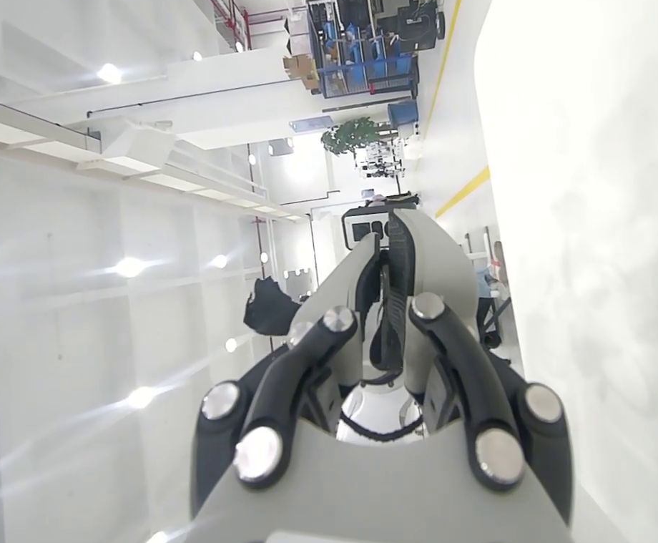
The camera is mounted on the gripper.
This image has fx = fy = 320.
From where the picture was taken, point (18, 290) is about 4.2 m away.
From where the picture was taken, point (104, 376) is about 4.8 m away.
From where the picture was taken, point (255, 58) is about 5.0 m away.
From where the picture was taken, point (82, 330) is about 4.7 m away.
